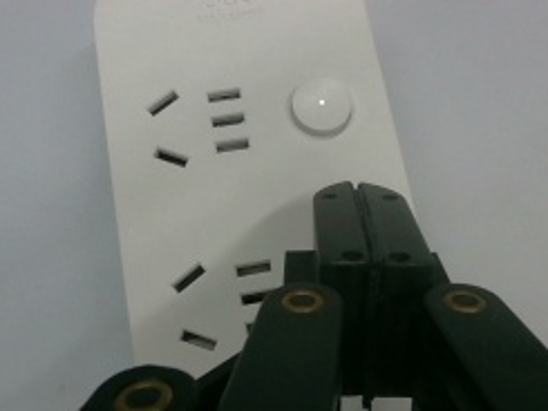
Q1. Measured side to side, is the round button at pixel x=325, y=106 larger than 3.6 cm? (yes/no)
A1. no

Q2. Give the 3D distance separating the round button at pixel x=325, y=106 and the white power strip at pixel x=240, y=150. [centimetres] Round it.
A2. 2 cm

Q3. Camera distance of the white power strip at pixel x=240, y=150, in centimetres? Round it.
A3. 12 cm

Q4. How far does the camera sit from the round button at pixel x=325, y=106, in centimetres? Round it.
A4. 12 cm

